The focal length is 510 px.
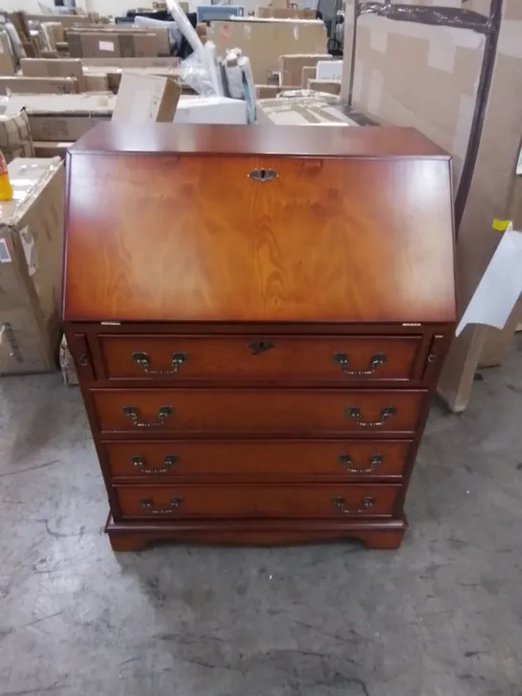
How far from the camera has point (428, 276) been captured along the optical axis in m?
1.05

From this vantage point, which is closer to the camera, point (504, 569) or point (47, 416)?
point (504, 569)

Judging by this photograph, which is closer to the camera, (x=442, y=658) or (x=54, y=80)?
(x=442, y=658)

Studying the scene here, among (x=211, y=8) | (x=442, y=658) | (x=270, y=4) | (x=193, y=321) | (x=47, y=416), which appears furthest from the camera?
(x=270, y=4)

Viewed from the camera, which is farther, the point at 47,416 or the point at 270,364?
the point at 47,416

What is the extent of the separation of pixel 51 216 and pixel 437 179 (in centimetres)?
164

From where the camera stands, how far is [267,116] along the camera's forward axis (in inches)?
86.5

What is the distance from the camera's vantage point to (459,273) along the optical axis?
68.3 inches

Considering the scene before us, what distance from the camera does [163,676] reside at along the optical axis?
47.4 inches

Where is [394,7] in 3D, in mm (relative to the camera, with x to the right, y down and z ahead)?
(486, -1242, 1849)

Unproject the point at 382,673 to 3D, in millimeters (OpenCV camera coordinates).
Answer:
(293, 783, 1220)

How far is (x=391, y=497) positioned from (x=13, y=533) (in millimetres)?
1105

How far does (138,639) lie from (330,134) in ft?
4.39

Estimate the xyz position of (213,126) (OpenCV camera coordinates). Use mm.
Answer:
(-121, -567, 1300)

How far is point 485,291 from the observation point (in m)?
1.51

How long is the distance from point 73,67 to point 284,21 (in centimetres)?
185

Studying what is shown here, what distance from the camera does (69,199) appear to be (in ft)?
3.39

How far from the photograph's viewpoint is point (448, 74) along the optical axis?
5.02 feet

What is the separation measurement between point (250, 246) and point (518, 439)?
4.56 ft

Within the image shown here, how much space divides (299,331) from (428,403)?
1.23 ft

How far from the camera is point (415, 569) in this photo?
1.44m

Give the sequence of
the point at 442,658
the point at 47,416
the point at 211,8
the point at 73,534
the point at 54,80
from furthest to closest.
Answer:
the point at 211,8 → the point at 54,80 → the point at 47,416 → the point at 73,534 → the point at 442,658

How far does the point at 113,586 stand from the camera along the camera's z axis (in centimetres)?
138
